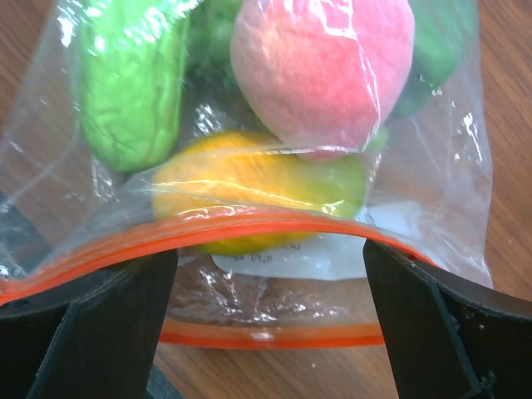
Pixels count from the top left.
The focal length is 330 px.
In image terms, the vertical direction the yellow-green fruit located at (x=228, y=169) must move to reach the pink fruit located at (x=322, y=66) is up.
To line up with the gripper, the pink fruit located at (x=322, y=66) must be moved to the left in this image.
In the image, the sideways direction away from the yellow-green fruit located at (x=228, y=169) for the gripper is right.
